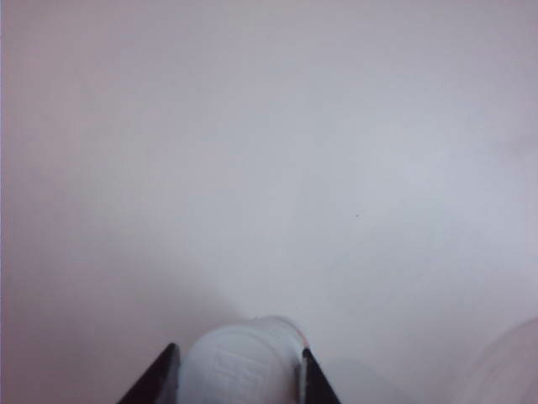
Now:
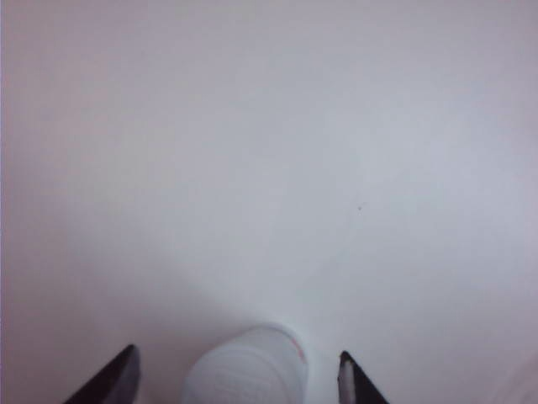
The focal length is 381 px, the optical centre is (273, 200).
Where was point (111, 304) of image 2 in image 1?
[149, 292]
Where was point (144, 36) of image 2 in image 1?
[176, 68]
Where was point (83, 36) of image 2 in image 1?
[123, 66]
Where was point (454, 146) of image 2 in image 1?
[435, 163]
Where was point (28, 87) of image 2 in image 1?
[75, 109]
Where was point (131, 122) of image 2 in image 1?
[165, 140]
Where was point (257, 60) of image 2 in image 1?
[272, 89]
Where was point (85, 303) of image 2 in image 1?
[127, 292]
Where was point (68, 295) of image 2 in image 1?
[112, 285]
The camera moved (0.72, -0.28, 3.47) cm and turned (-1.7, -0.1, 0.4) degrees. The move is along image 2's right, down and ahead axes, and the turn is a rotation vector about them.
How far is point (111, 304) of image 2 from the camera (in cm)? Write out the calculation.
Match in image 1: (149, 292)
Lens distortion: small
Corrected for the turn = (149, 292) rotated by (1.7, 0.1, -0.4) degrees = (151, 281)
Parallax in x = 151 − 111 = 40 px
Pixels from centre = 151 − 273 = -122 px
Depth = (focal length × move right − pixels from centre × move ahead) ÷ parallax = (381 × 0.72 − (-122) × 3.47) ÷ 40 = (274.32 − (-423.34)) ÷ 40 = 697.66 ÷ 40 = 17.4 cm
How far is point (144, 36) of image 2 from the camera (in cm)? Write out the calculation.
Match in image 1: (176, 68)
Lens distortion: small
Corrected for the turn = (176, 68) rotated by (1.7, 0.1, -0.4) degrees = (175, 56)
Parallax in x = 175 − 144 = 31 px
Pixels from centre = 175 − 273 = -98 px
Depth = (focal length × move right − pixels from centre × move ahead) ÷ parallax = (381 × 0.72 − (-98) × 3.47) ÷ 31 = (274.32 − (-340.06)) ÷ 31 = 614.38 ÷ 31 = 19.8 cm
